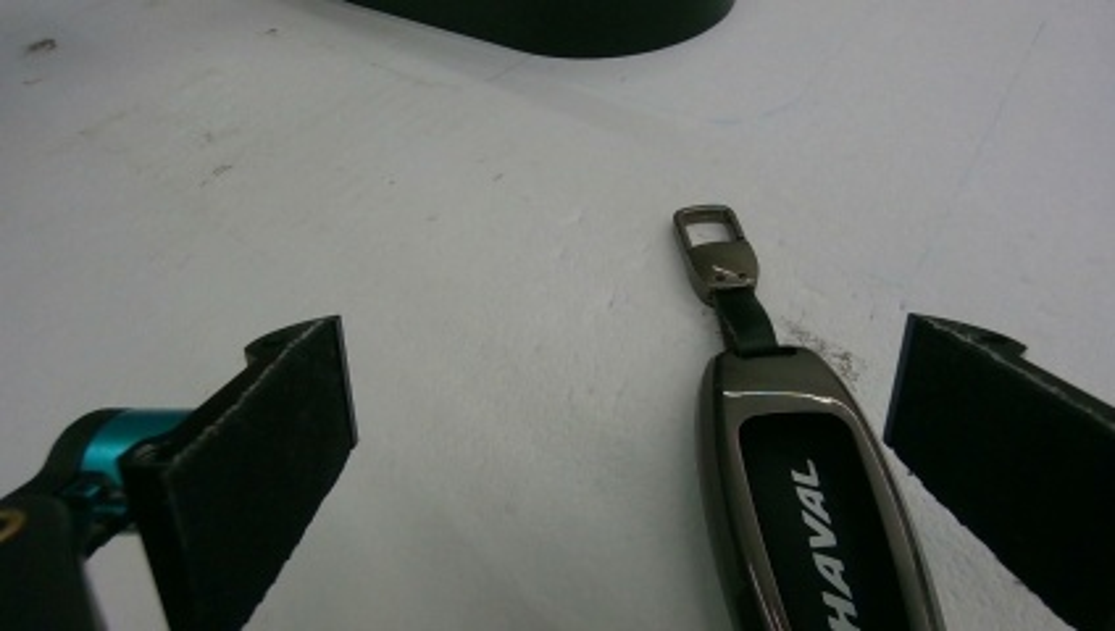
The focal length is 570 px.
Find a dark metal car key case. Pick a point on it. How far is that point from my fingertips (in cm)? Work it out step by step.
Where the fingertips would meet: at (602, 348), depth ~ 11.2 cm
Dark metal car key case: at (813, 545), depth ~ 11.9 cm
Ahead = object depth - fingertip depth = 11.9 - 11.2 = 0.7 cm
Right of the fingertips ~ 4.5 cm
Down from the fingertips ~ 4.2 cm
Straight-line distance = sqrt(ahead**2 + right**2 + down**2) = sqrt(0.7**2 + 4.5**2 + 4.2**2) = 6.2 cm
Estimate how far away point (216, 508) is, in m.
0.062
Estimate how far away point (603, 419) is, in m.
0.155
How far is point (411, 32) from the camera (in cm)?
32.4
